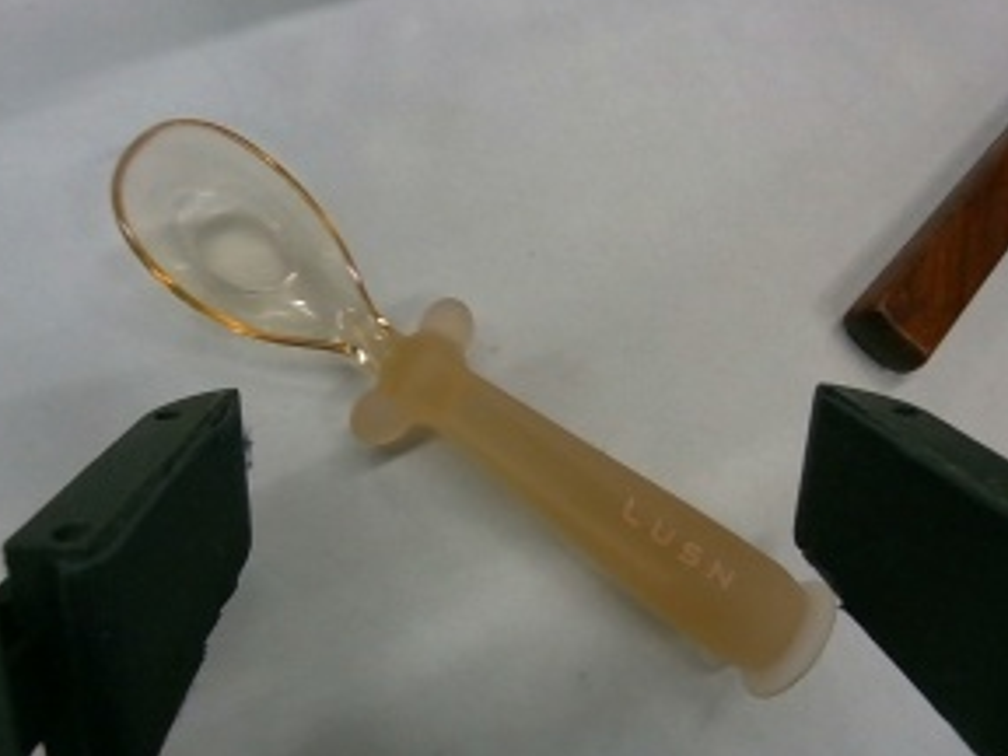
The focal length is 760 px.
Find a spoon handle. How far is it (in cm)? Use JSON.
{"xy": [684, 565], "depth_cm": 11.7}
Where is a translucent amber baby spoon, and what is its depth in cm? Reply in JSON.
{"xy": [232, 232], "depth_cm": 13.2}
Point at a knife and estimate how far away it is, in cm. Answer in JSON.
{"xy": [901, 316], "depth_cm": 14.2}
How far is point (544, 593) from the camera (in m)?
0.126
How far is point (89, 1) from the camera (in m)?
0.138
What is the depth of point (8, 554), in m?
0.062
